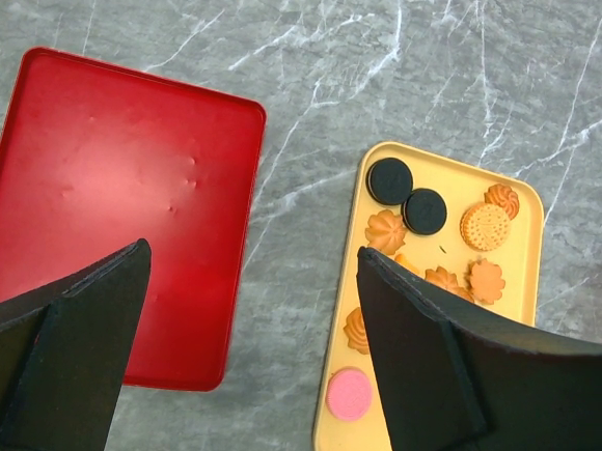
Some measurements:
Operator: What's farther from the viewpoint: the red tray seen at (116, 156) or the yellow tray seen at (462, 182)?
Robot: the yellow tray
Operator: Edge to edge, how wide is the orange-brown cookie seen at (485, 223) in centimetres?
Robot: approximately 4.9 centimeters
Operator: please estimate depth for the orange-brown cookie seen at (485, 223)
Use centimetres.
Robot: approximately 40.3 centimeters
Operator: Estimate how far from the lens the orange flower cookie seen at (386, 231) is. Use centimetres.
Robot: approximately 37.8 centimeters
